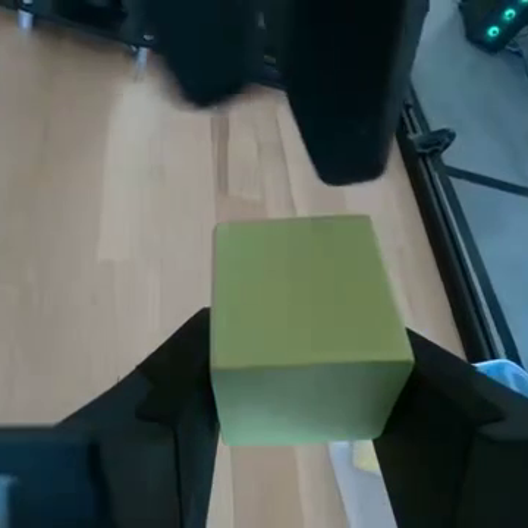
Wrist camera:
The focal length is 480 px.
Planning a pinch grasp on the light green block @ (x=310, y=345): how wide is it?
Roughly 3.0 cm.
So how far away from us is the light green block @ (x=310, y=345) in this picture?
Roughly 7.2 cm.
